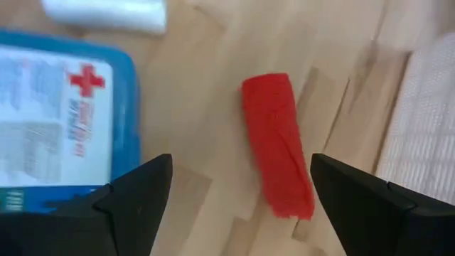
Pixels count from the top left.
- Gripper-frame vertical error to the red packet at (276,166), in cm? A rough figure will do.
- Move the gripper 4cm down.
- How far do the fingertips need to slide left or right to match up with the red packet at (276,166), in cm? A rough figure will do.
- From here, 3cm to the right.
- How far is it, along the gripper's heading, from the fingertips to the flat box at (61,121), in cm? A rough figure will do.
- Approximately 2cm.
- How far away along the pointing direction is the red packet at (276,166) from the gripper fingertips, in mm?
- Looks like 66mm.
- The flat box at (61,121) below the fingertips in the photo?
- No.
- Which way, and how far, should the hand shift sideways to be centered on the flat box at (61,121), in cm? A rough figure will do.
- About 10cm to the left, I think.
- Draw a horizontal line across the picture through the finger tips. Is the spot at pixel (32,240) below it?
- Yes.
